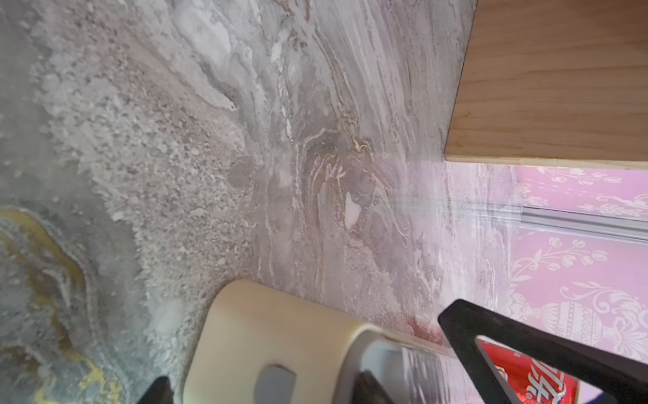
In this image, the depth of pixel (382,244) is roughly ten inches.
Along the viewing axis, pixel (321,284) lies beyond pixel (146,395) by five inches.
The z-distance from the camera to pixel (521,2) is fifteen inches.
The camera sees pixel (357,142) at a depth of eight inches.
The distance separating pixel (321,284) and pixel (626,89) is roughly eleven inches.
The segment joining pixel (603,60) and pixel (382,244) has a length of nine inches.
Pixel (626,89) is at a depth of twelve inches.
The segment joining pixel (146,395) and pixel (357,142) has a length of seven inches.
